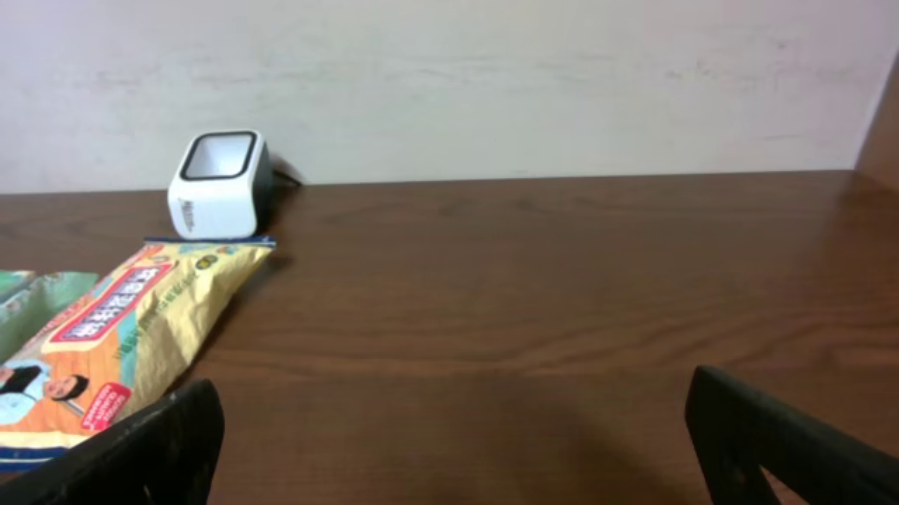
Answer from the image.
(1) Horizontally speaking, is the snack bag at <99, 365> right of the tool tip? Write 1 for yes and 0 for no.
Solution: 0
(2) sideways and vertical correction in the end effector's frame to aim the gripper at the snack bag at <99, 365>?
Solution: 8.5 inches to the left, 4.3 inches down
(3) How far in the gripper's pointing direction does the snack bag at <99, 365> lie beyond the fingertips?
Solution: 5.9 inches
